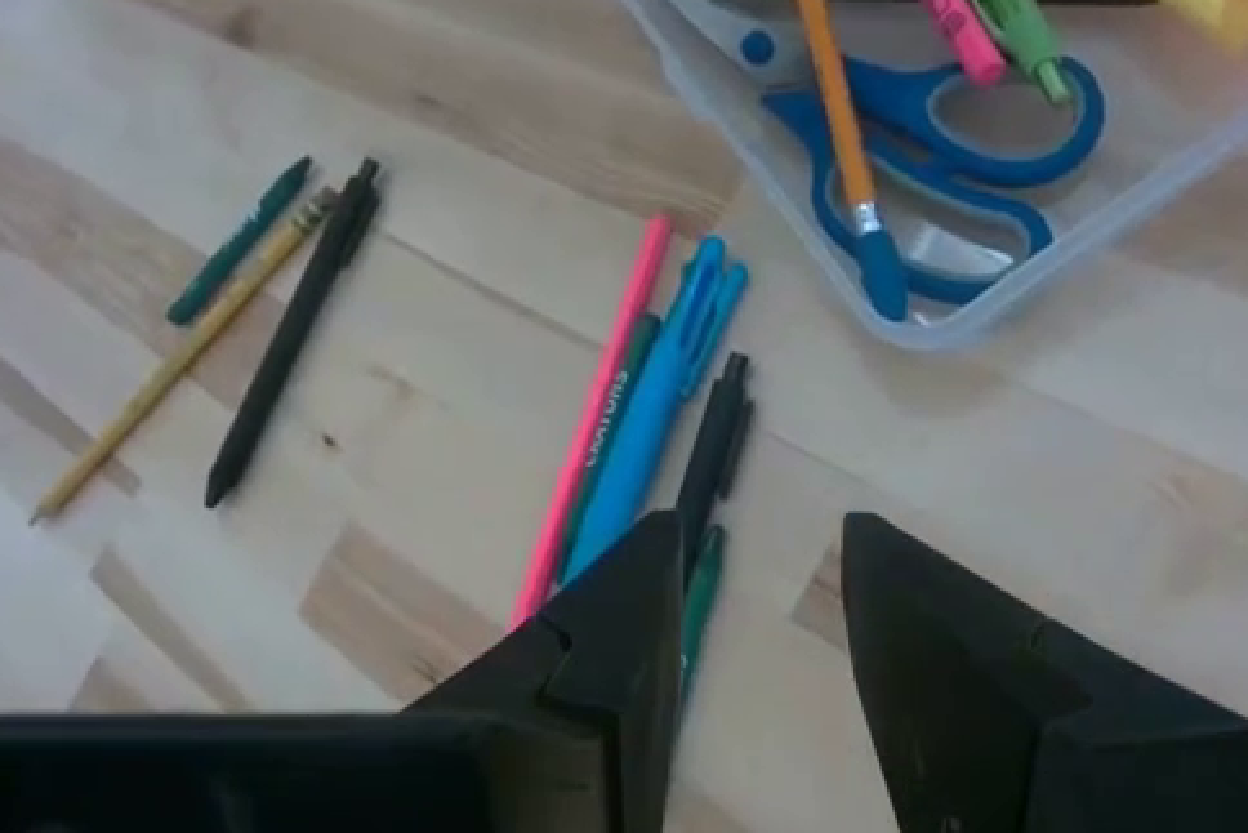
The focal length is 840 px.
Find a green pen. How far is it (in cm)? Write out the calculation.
Pixel: (212, 274)
Edges: (172, 324), (309, 159)
Size in the image = sqrt((309 - 172)^2 + (324 - 159)^2) = 214 px
Real size: about 8.8 cm
Distance = focal length * real size / size in the image = 840 * 8.8 / 214 = 34.5 cm
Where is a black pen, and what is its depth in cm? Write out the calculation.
Pixel: (357, 202)
Edges: (213, 506), (375, 166)
Size in the image = sqrt((375 - 213)^2 + (506 - 166)^2) = 377 px
Real size: about 14.2 cm
Distance = focal length * real size / size in the image = 840 * 14.2 / 377 = 31.6 cm
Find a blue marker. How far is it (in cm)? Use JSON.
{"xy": [712, 290], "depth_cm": 25.5}
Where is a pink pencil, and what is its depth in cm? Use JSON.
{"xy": [638, 292], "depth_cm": 26.9}
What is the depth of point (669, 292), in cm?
27.0
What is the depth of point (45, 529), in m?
0.346
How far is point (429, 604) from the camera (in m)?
0.274
